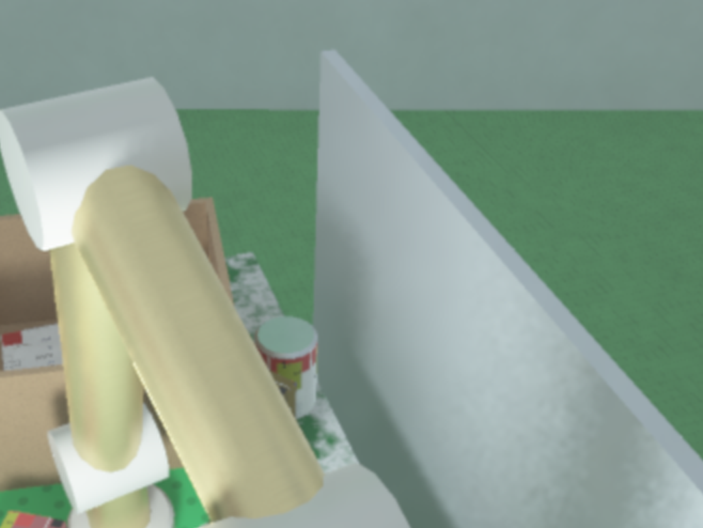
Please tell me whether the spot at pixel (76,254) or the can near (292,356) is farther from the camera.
the can near (292,356)
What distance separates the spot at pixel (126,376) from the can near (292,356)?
13.4 inches
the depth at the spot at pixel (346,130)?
45.8 inches
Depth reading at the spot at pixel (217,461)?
17.1 inches
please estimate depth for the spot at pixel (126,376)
26.5 inches
